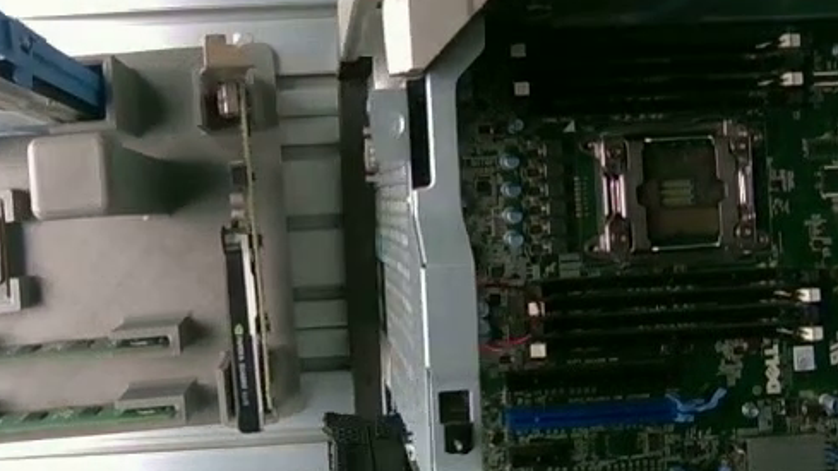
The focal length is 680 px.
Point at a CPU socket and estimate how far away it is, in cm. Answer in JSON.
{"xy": [674, 192], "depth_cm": 36.4}
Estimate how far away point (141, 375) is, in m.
0.37
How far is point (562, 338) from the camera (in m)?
0.36
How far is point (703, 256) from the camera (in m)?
0.36
